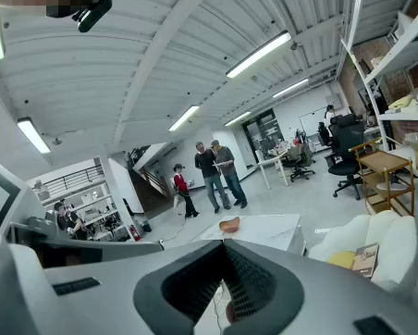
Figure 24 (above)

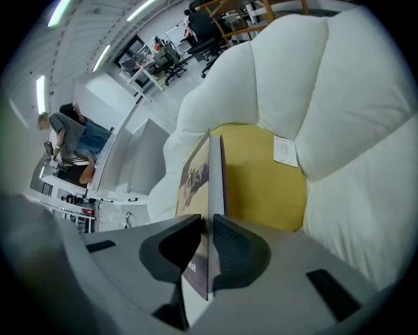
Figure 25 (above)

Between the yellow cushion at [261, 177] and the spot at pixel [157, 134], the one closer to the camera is the yellow cushion at [261, 177].
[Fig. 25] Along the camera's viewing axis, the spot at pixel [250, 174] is 0.7 ft out.
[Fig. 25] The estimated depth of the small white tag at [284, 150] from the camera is 0.7 ft.
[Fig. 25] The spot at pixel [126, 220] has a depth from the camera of 2.5 ft.
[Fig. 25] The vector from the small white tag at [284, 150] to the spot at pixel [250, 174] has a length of 0.4 ft.
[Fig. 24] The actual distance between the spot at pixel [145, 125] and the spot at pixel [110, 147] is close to 4.2 ft.
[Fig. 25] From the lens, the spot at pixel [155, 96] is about 7.1 ft away.
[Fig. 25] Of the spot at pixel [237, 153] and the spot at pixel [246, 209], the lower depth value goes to the spot at pixel [246, 209].
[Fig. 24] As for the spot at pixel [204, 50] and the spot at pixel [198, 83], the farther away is the spot at pixel [198, 83].
